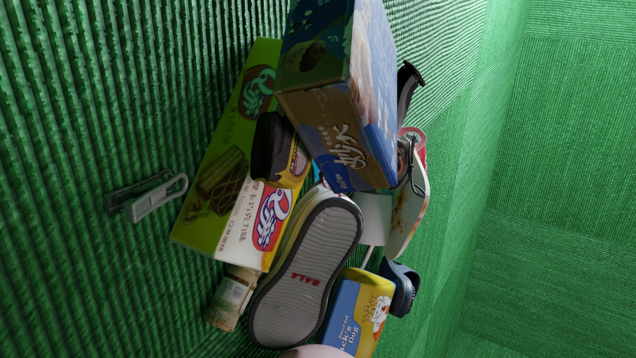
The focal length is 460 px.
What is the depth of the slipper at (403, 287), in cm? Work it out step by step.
Edges: (407, 266), (389, 313)
True span across the view ≈ 10.8 cm
Span in the image = √((407 − 389)² + (313 − 266)²) = 50 px
Distance = focal length × true span ÷ span in the image = 460 × 10.8 ÷ 50 = 99.4 cm
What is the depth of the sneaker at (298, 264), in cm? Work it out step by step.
Edges: (340, 194), (269, 349)
True span across the view ≈ 22.9 cm
Span in the image = √((340 − 269)² + (349 − 194)²) = 170 px
Distance = focal length × true span ÷ span in the image = 460 × 22.9 ÷ 170 = 62.0 cm
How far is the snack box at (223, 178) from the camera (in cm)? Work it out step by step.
Edges: (281, 39), (193, 249)
True span across the view ≈ 24.5 cm
Span in the image = √((281 − 193)² + (249 − 39)²) = 228 px
Distance = focal length × true span ÷ span in the image = 460 × 24.5 ÷ 228 = 49.4 cm
